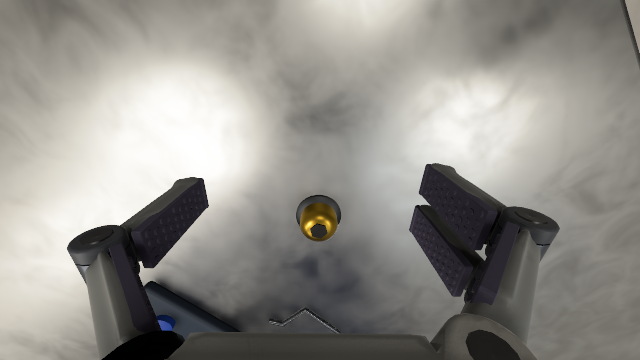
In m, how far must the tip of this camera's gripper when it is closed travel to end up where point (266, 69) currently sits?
0.149

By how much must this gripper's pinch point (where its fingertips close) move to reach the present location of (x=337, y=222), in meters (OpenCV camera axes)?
(0.024, 0.040, 0.130)

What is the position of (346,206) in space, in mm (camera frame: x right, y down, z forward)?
(33, 33, 278)

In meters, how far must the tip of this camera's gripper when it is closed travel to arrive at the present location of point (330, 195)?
0.142

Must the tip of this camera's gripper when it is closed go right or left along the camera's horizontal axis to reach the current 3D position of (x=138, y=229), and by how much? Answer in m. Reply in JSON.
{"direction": "left", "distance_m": 0.062}

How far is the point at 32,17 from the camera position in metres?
0.195

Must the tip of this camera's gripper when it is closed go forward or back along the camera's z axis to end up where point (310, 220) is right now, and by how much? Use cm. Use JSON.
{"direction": "forward", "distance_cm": 11.9}

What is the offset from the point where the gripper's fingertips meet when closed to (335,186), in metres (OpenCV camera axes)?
(0.022, -0.001, 0.136)

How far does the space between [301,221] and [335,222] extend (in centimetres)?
3.9

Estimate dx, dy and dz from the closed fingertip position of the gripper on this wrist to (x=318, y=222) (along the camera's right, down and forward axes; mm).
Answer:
(2, 38, 118)

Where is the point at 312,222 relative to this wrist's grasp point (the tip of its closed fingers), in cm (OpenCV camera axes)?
(-0.4, 3.8, 11.8)

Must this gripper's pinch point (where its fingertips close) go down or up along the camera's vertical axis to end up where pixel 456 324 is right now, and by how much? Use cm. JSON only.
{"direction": "down", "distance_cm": 1.7}

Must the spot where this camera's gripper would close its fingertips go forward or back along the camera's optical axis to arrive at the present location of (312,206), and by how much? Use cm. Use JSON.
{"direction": "forward", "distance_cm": 12.9}

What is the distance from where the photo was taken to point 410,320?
1.210ft

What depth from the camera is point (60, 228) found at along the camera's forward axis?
0.285 metres

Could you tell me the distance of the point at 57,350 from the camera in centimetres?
38.7

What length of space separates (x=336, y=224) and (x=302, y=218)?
0.129 feet

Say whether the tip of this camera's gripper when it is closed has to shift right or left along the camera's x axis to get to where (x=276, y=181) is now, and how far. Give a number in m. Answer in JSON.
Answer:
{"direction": "left", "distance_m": 0.047}

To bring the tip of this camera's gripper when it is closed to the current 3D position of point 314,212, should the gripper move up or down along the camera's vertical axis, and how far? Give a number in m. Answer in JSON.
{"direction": "down", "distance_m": 0.027}

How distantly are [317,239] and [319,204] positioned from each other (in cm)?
4.0
